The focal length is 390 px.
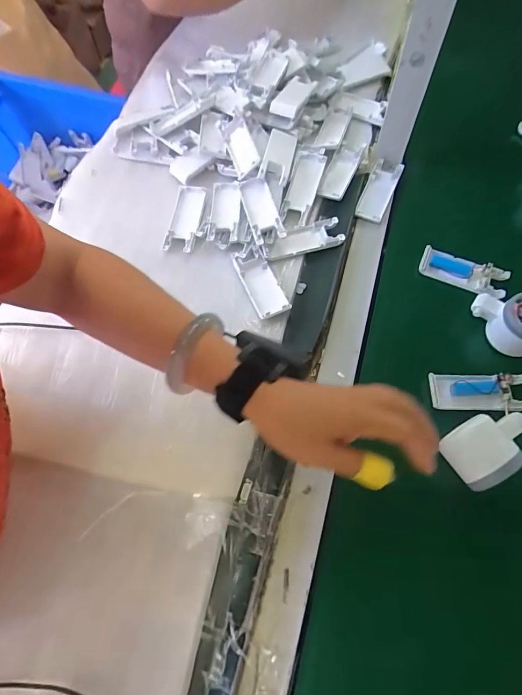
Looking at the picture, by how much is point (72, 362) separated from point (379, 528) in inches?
16.27

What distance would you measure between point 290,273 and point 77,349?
0.275 m

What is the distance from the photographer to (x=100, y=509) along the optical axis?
39.5cm

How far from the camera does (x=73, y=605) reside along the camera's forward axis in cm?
37.0

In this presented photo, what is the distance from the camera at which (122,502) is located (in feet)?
1.293

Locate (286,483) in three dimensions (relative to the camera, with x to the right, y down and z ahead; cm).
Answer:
(2.6, 13.8, 39.7)

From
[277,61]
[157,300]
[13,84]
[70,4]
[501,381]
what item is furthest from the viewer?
[70,4]

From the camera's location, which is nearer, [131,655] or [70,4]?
[131,655]

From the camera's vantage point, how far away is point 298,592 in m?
0.362

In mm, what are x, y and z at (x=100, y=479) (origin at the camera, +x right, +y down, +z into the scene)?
(-164, 135, 400)

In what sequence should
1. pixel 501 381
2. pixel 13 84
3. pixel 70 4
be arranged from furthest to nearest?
pixel 70 4 > pixel 13 84 > pixel 501 381

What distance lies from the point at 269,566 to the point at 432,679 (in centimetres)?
20.7

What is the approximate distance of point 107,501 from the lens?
39.6 cm

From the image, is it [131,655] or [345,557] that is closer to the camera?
[131,655]

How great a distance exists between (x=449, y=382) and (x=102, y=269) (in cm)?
37.7

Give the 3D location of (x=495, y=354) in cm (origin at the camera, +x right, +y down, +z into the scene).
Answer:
(28.3, 0.8, 47.2)

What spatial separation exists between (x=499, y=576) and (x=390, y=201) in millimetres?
471

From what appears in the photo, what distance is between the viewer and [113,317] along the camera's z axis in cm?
32.0

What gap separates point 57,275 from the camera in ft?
1.024

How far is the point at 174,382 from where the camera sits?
33.7cm

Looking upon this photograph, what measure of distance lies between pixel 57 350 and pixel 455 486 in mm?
501

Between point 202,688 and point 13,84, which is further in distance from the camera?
point 13,84

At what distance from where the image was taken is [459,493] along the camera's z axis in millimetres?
461
